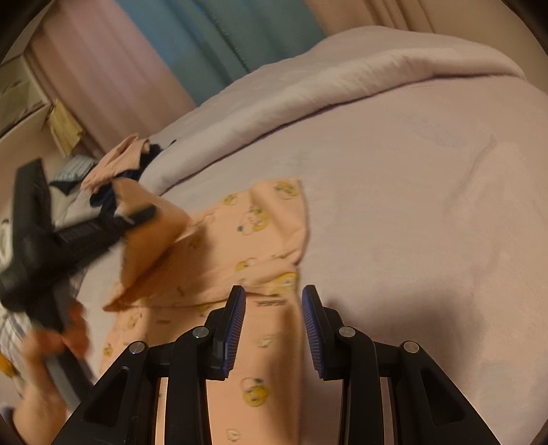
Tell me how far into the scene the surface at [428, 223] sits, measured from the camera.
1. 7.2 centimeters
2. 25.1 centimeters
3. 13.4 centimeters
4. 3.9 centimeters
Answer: 3
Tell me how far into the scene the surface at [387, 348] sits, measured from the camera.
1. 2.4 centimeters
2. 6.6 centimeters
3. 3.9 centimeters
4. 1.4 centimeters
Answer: 2
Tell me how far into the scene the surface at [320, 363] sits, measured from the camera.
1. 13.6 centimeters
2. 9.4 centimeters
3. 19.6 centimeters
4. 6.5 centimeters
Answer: 4
